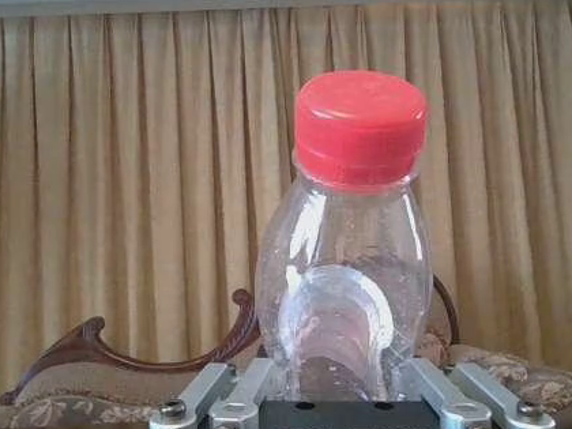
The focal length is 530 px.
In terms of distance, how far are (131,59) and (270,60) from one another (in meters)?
0.684

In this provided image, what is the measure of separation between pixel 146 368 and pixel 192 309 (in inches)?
22.91

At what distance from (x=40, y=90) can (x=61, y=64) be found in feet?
0.545

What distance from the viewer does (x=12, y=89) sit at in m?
2.653

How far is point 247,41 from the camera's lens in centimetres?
266.1

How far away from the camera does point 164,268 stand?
2.551 metres

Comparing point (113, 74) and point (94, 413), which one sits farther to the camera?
point (113, 74)

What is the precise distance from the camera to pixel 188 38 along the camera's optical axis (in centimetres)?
268.7

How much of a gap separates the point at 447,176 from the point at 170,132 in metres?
1.369

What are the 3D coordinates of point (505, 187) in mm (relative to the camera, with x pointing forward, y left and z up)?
(2603, -1091, 134)

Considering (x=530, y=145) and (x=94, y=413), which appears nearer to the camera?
(x=94, y=413)

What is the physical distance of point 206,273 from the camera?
8.374ft

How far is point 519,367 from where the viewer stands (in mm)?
1403

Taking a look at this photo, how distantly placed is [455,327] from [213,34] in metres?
1.804

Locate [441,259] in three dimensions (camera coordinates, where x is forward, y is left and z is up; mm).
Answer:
(2454, -728, -211)

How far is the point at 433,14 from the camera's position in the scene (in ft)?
8.931

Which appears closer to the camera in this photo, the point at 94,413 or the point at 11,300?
the point at 94,413

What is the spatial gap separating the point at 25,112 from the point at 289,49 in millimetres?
1327

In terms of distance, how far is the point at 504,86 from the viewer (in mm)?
2650

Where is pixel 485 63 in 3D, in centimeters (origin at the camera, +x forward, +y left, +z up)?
(270.2, -102.0, 77.2)

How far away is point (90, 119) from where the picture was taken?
2638 mm
